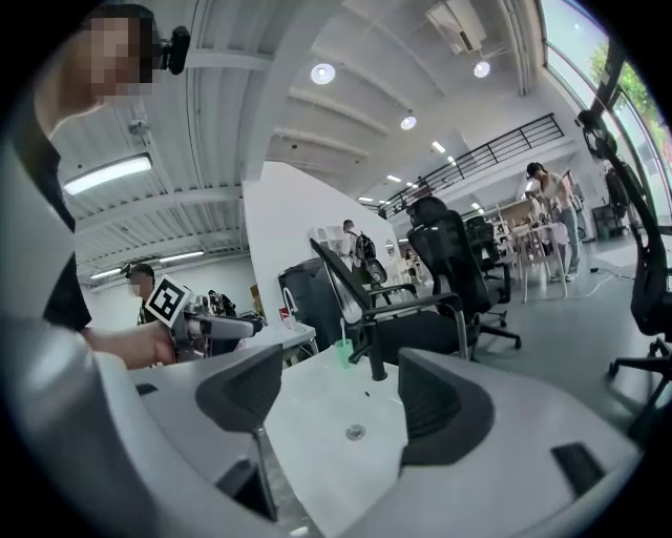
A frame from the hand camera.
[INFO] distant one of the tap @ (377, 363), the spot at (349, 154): spot at (349, 154)
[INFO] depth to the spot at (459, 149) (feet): 13
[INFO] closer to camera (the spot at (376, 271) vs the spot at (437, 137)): spot at (376, 271)
